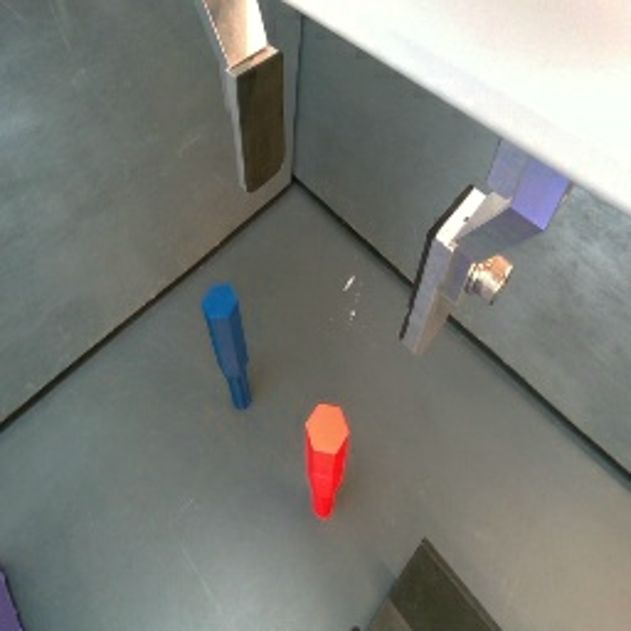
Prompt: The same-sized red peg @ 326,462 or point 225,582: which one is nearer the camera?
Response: The same-sized red peg @ 326,462

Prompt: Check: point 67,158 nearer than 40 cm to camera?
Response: Yes

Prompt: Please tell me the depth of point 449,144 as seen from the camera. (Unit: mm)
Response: 349 mm

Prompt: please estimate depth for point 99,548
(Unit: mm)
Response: 269 mm

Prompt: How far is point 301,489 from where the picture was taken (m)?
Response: 0.29 m

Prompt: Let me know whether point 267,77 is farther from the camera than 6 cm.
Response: Yes

